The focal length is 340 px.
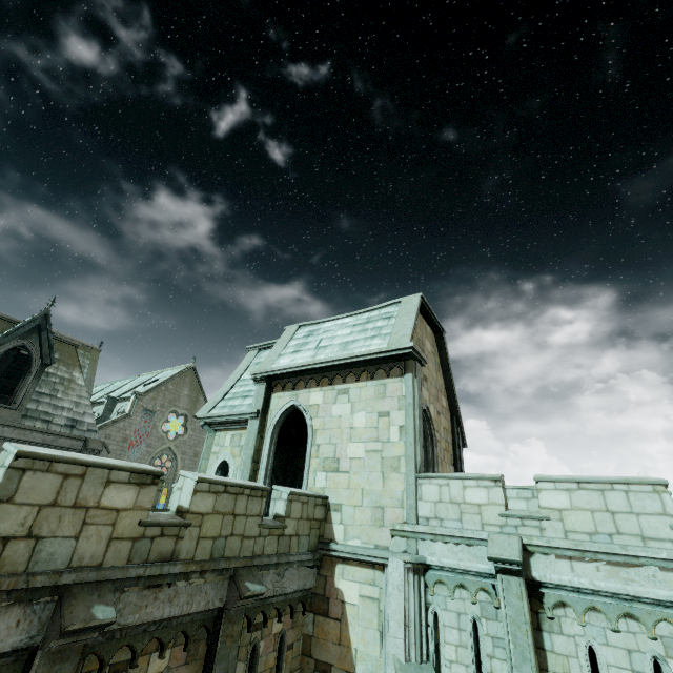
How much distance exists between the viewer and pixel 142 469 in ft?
19.4

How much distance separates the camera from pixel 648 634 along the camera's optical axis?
620cm

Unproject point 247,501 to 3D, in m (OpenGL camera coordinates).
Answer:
(-2.06, -3.82, -7.81)

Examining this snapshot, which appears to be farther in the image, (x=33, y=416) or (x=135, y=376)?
(x=135, y=376)

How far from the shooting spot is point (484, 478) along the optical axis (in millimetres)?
8469

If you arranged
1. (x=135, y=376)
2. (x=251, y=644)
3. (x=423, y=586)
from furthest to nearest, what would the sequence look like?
1. (x=135, y=376)
2. (x=423, y=586)
3. (x=251, y=644)

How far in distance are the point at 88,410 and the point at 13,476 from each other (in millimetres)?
20647

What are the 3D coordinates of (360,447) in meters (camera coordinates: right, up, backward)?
(0.75, -3.51, -10.63)

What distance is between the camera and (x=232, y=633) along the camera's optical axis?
6863mm

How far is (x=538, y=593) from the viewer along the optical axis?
720 cm

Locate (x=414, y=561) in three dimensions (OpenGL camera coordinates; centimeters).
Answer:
(193, -553, -829)

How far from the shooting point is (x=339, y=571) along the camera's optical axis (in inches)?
368

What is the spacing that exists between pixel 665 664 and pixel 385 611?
17.2ft

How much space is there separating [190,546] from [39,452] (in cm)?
324

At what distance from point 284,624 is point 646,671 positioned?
24.2ft

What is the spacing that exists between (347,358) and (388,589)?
6.46 metres

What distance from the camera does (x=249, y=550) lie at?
7.61 m

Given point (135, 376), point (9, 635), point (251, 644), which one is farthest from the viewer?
point (135, 376)

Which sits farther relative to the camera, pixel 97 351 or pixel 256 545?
pixel 97 351

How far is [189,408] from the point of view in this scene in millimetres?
44156

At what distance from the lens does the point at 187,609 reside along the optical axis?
20.3 feet

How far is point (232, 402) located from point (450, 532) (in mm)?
9958

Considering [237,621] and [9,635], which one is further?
[237,621]
